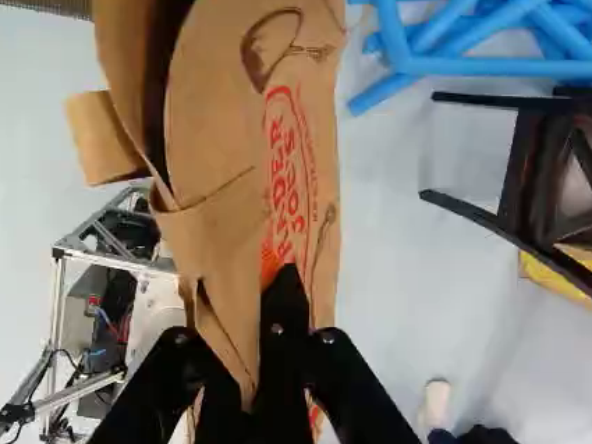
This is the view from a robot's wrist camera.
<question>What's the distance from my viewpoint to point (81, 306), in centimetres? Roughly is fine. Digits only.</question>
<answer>74</answer>
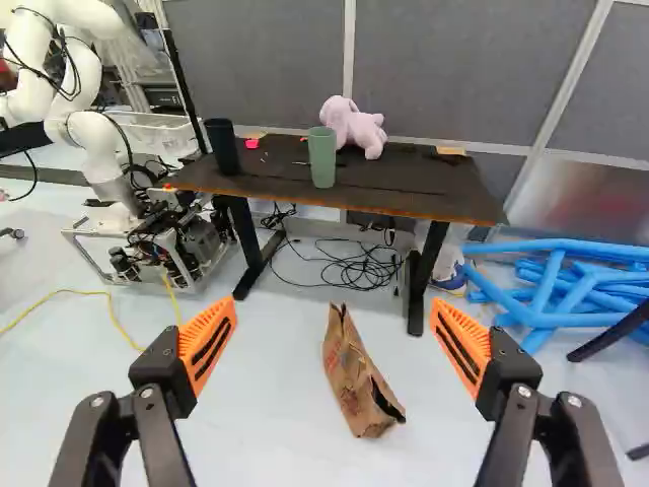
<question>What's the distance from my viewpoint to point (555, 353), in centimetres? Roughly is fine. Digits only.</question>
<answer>104</answer>
